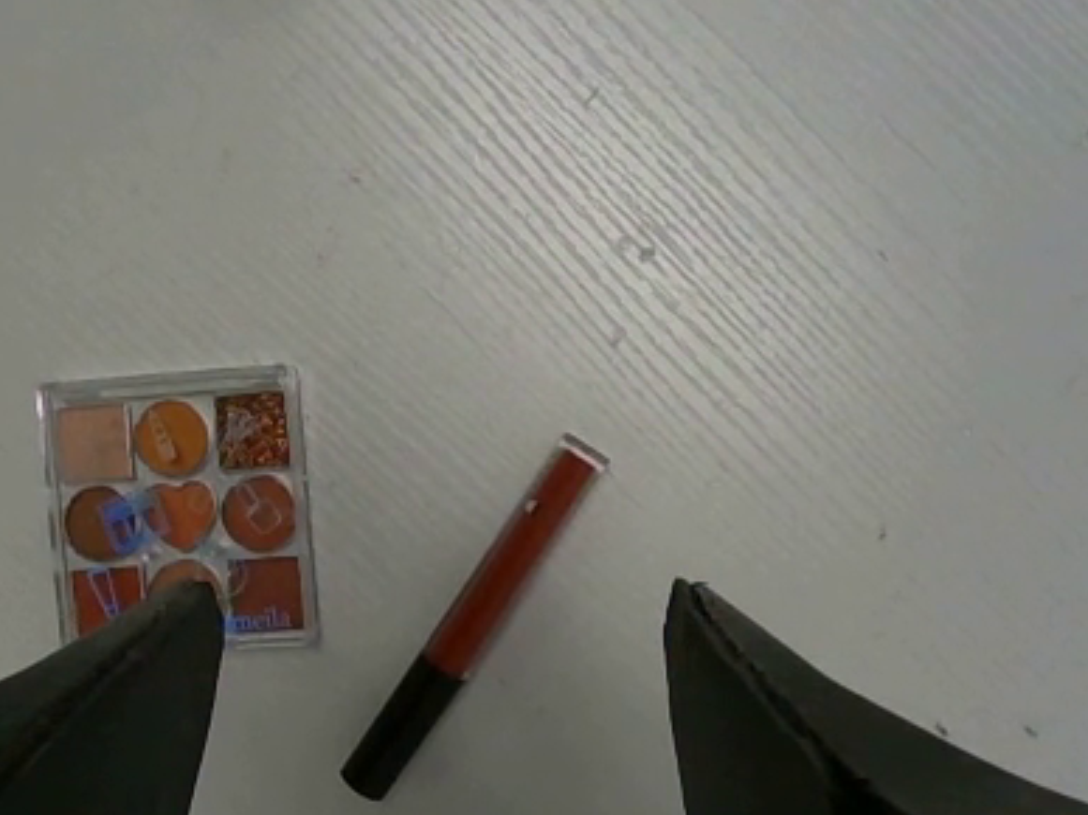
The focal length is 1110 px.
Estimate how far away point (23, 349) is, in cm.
28.5
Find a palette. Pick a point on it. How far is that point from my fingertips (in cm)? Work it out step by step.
Where the fingertips would meet: pixel (440, 608), depth ≈ 14.9 cm
Palette: pixel (178, 470), depth ≈ 28.1 cm
Forward = object depth - fingertip depth = 28.1 - 14.9 = 13.2 cm
Right of the fingertips ≈ -7.3 cm
Down from the fingertips ≈ -2.1 cm
Straight-line distance = √(forward² + right² + down²) = √(13.2² + (-7.3)² + (-2.1)²) = 15.2 cm
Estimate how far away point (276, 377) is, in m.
0.279
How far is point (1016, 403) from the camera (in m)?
0.270
